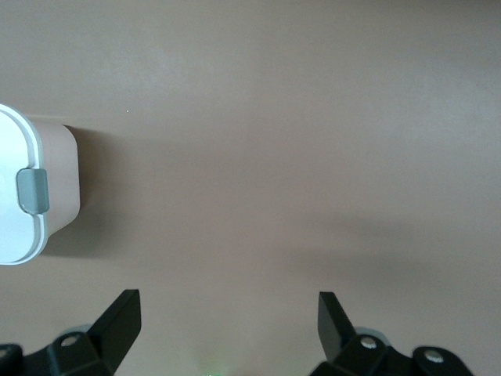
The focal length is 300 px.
Is the lid left or right of the robot hand?
Left.
What distance separates the lid from the camera in inches?
16.3 inches.
